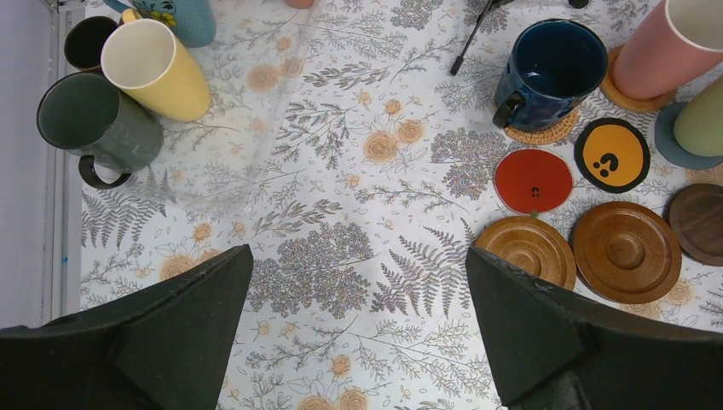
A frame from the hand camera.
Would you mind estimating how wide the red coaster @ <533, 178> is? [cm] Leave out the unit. 8.7
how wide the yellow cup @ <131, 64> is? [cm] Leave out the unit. 7.6
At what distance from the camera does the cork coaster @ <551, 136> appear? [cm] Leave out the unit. 42.7
